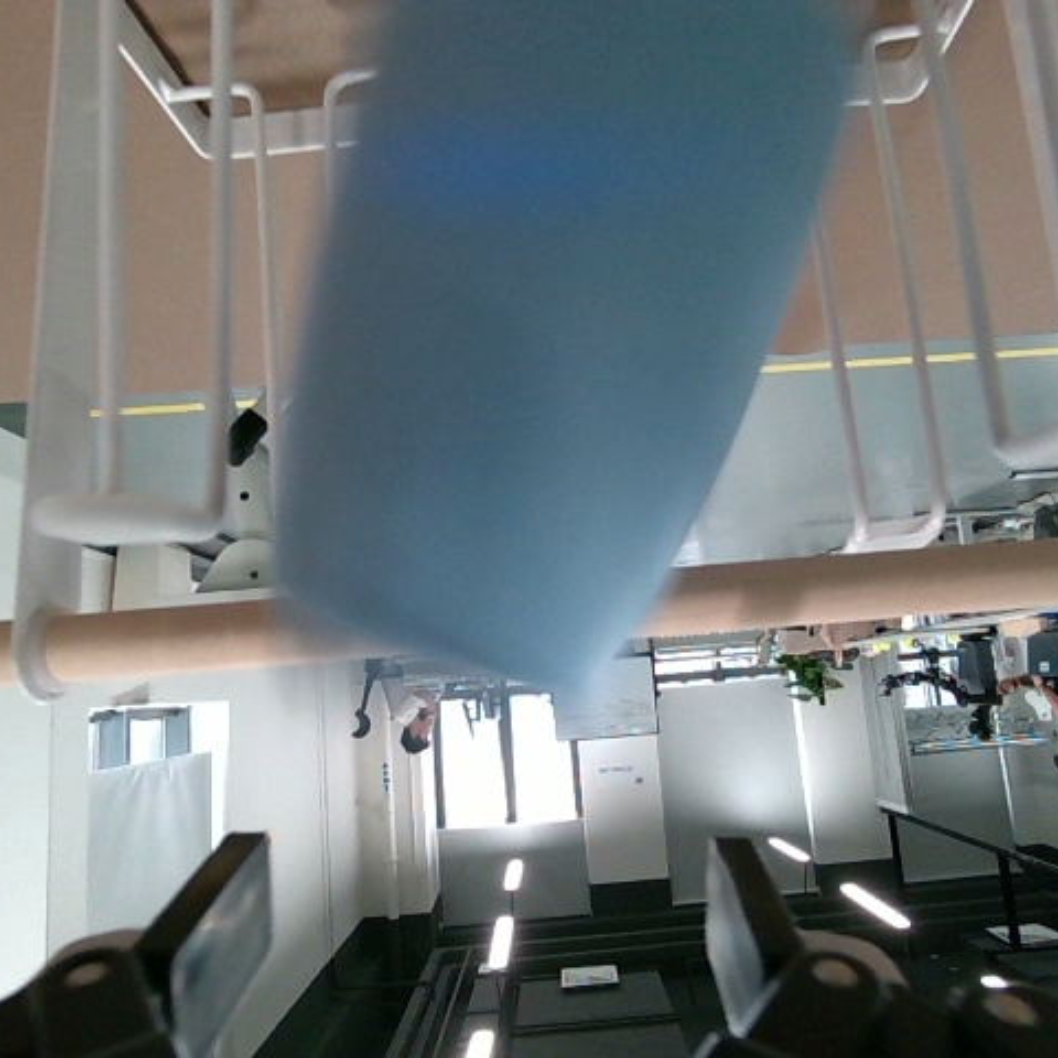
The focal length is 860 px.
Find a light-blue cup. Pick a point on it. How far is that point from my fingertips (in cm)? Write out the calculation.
Where the fingertips would meet: at (493, 861), depth: about 16.4 cm
Light-blue cup: at (580, 181), depth: about 12.4 cm
Forward = object depth - fingertip depth = 12.4 - 16.4 = -4.0 cm
Right of the fingertips: about 1.5 cm
Down from the fingertips: about -11.4 cm
Distance = sqrt(forward^2 + right^2 + down^2) = sqrt((-4.0)^2 + 1.5^2 + (-11.4)^2) = 12.2 cm
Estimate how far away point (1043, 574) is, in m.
0.163
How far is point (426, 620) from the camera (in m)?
0.138
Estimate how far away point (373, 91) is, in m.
0.123
